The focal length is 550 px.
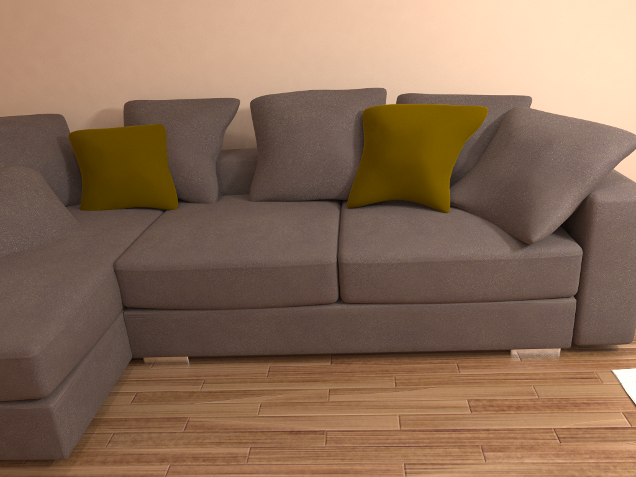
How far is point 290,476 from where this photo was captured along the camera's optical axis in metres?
1.95

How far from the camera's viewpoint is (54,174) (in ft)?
10.2

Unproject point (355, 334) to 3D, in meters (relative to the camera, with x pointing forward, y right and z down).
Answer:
(2.49, 0.17, 0.43)

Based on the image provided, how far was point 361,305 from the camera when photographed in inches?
96.1

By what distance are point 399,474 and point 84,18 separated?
3173 millimetres

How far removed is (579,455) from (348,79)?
2.44 m

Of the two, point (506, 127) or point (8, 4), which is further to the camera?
point (8, 4)

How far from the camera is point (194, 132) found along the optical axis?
3145mm

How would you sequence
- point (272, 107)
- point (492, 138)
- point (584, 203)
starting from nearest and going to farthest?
point (584, 203) < point (492, 138) < point (272, 107)

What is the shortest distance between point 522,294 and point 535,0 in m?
1.90

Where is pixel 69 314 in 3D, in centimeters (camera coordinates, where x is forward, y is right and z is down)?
(208, -94, 29)

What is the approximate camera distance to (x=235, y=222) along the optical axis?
271 centimetres

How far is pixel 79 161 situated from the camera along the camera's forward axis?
312 centimetres

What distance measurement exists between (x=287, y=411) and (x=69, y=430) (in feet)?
2.71

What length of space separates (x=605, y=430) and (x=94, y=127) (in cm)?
337

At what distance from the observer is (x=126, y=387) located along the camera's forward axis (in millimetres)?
2496

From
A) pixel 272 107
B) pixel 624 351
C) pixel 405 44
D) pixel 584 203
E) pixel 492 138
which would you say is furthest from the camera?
pixel 405 44

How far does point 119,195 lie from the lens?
3028 millimetres

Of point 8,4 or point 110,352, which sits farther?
point 8,4

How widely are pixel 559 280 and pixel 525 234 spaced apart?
0.85ft

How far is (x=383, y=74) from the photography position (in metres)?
3.44

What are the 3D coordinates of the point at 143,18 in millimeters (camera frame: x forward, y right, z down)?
(3403, -1076, -1360)

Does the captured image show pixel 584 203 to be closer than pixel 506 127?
Yes
